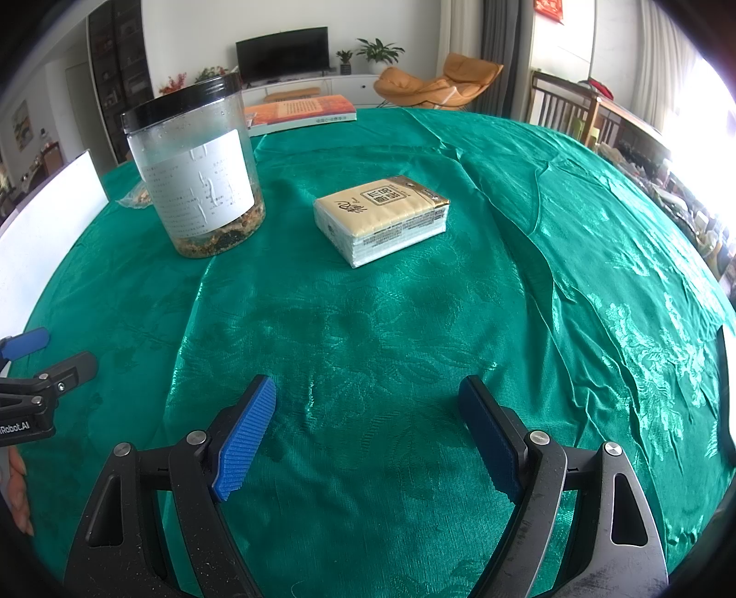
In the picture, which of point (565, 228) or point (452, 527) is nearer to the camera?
point (452, 527)

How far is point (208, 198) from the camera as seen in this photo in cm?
15.1

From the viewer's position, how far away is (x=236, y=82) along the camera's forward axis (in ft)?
0.39

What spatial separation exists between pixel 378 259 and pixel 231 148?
11.8 centimetres

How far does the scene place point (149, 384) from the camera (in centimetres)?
11.8

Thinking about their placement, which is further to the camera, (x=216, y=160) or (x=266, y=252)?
(x=266, y=252)

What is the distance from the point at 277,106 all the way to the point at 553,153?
1.617ft

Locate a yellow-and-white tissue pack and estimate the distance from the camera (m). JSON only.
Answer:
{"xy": [382, 219], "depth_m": 0.159}

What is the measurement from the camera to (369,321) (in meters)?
0.14

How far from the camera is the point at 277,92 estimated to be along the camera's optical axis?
1.99 meters

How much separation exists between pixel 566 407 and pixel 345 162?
0.28 metres

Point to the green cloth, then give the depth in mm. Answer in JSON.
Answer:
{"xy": [575, 239], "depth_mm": 193}

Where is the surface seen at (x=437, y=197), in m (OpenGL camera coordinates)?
(0.048, 0.071, -0.174)

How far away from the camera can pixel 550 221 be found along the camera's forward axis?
0.21 m

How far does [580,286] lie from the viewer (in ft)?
0.52

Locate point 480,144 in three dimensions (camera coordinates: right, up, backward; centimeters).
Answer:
(16.5, 22.6, -32.9)

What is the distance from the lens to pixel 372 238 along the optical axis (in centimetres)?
15.9

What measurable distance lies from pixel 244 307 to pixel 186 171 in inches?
3.63

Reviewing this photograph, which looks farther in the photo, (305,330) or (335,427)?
(305,330)
